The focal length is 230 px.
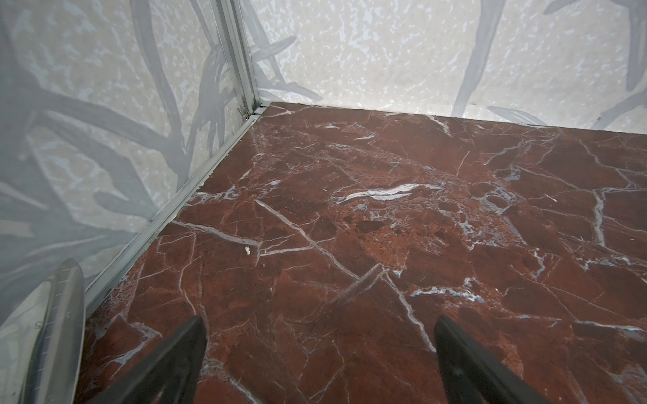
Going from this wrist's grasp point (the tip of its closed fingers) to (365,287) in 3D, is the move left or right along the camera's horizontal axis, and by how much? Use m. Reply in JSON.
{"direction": "right", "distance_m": 0.037}

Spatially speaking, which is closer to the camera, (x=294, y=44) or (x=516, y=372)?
(x=516, y=372)

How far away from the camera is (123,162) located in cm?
26.7

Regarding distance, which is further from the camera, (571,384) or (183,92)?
(183,92)

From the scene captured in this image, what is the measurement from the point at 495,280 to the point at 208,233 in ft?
0.870

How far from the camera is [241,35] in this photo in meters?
0.387

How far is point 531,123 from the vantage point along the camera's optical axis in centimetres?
37.6

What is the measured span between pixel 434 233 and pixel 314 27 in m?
0.349

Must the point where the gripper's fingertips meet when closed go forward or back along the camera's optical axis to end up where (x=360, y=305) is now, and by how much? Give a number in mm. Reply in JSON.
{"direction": "forward", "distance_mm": 86}

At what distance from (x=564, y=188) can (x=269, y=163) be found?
0.350m

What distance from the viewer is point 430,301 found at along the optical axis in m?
0.180

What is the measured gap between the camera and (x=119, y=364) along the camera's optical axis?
158 mm

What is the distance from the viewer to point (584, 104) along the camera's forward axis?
344mm

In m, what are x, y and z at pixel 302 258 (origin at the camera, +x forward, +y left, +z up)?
(0.209, 0.018, -0.049)

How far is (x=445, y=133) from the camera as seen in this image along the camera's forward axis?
335mm

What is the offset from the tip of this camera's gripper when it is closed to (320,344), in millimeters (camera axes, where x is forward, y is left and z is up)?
(68, 0, -45)

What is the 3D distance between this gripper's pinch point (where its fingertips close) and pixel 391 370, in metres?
0.092

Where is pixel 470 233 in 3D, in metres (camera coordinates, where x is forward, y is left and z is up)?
(0.220, -0.144, -0.030)

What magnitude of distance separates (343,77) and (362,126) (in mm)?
113

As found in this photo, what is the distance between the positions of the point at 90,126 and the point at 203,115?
0.159 meters

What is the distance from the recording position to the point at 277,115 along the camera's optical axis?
0.389 meters

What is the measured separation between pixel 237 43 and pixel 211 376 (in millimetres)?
434

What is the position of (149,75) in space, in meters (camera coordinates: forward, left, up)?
(0.282, 0.215, 0.146)

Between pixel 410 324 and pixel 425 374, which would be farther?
pixel 410 324

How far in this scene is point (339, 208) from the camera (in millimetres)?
247

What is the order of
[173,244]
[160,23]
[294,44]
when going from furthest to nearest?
[294,44], [160,23], [173,244]

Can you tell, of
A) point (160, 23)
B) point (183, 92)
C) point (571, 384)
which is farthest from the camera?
point (183, 92)
